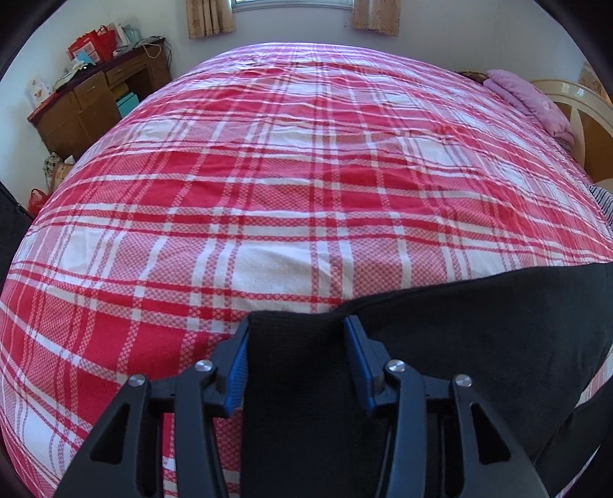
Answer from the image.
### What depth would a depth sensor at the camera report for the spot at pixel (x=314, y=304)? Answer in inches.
about 4.8 inches

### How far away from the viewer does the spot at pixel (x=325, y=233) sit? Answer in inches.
about 5.7 inches

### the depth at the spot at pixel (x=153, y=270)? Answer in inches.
about 4.9 inches

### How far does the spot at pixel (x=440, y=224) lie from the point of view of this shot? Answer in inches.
about 6.1 inches

